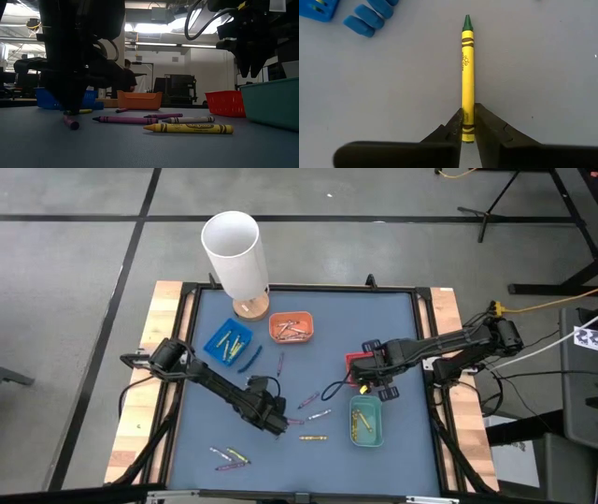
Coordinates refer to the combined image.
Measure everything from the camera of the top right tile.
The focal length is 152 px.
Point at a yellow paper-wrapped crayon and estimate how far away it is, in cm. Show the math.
Pixel: (467, 70)
Edge pixels: (468, 15), (468, 143)
Apparent span = 143 - 15 = 128 px
Real span ≈ 9.3 cm
Distance from the camera = focal length * real span / apparent span = 152 * 9.3 / 128 = 11.0 cm
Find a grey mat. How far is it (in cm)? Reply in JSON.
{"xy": [542, 84], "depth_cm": 10.3}
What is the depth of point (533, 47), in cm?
10.6
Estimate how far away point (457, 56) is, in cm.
11.6
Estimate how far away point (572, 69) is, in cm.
10.0
